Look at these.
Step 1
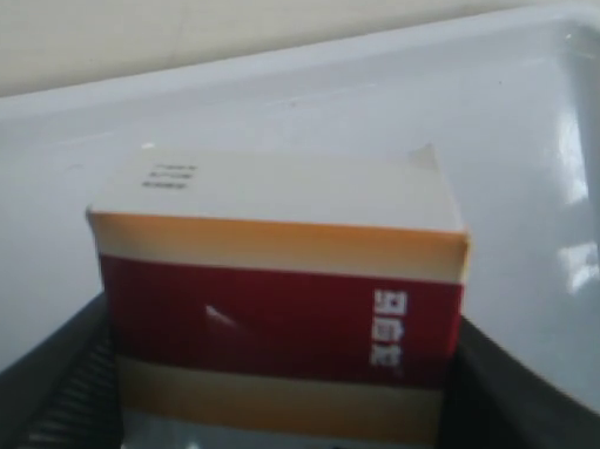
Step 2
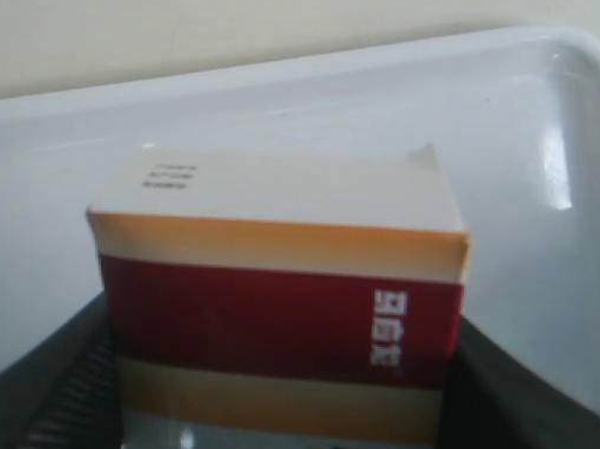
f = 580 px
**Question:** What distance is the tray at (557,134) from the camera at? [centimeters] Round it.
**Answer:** 22

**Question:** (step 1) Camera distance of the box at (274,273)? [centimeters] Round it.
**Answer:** 8

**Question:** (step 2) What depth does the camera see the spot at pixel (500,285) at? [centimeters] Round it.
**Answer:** 22

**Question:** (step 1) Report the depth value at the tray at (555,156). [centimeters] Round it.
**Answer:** 21

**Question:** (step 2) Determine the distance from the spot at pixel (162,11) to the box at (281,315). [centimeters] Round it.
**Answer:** 13

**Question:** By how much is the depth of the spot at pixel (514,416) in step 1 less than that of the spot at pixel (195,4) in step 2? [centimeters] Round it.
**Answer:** 10

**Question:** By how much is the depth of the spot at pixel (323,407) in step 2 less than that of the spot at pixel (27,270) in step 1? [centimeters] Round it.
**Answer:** 9

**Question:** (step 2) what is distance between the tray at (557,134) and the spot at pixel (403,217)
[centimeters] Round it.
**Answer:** 16

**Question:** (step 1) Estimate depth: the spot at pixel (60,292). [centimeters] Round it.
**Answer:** 18

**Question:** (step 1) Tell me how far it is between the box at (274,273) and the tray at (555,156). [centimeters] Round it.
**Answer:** 17

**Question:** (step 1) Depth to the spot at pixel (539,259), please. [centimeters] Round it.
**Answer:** 22

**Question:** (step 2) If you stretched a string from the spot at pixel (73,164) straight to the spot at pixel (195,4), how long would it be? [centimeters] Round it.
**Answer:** 7

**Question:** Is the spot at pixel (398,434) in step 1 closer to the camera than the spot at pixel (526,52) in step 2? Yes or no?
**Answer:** Yes.

